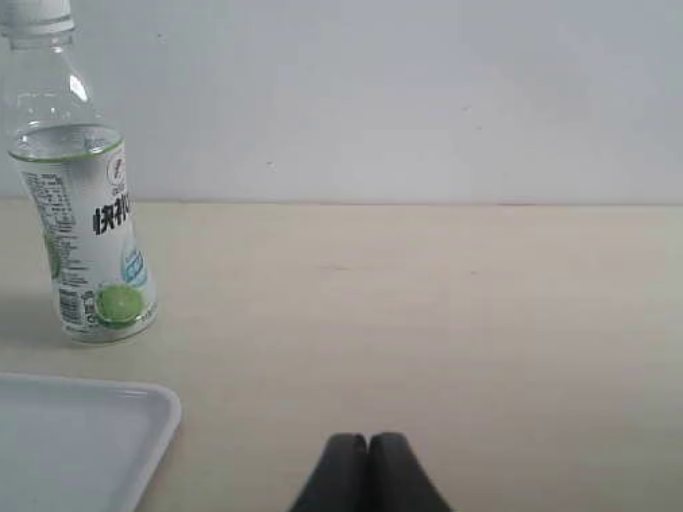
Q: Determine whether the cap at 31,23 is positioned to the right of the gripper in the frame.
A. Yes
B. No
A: B.
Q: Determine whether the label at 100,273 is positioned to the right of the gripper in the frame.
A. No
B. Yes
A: A.
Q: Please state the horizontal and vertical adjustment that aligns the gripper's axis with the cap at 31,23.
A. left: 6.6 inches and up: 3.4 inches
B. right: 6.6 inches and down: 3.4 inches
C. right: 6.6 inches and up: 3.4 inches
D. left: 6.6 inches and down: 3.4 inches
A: A.
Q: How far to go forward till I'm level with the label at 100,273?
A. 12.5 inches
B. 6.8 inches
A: A.
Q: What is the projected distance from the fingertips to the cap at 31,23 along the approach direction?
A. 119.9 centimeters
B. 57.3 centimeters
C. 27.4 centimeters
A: C.
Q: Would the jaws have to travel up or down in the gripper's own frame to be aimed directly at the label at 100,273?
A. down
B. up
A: A.
